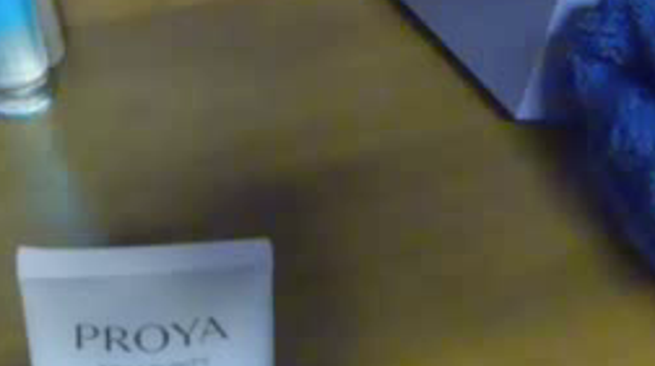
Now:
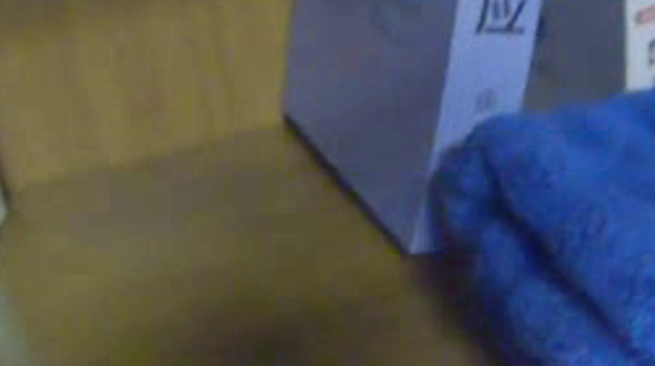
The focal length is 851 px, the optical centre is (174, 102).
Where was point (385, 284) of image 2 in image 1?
[487, 152]
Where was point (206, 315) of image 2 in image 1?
[293, 171]
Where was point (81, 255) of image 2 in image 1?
[147, 102]
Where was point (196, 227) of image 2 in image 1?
[275, 77]
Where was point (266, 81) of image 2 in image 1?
out of view
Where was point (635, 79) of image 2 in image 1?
out of view
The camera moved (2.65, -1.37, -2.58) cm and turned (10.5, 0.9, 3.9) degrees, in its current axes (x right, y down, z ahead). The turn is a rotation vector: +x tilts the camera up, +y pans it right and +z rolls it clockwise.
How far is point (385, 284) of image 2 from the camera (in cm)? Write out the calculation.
Same point in image 1: (487, 152)
Lens distortion: too large to triangulate
Depth by eye ≈ 28.7 cm
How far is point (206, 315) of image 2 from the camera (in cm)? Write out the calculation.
Same point in image 1: (293, 171)
Lens distortion: too large to triangulate
Depth by eye ≈ 29.3 cm
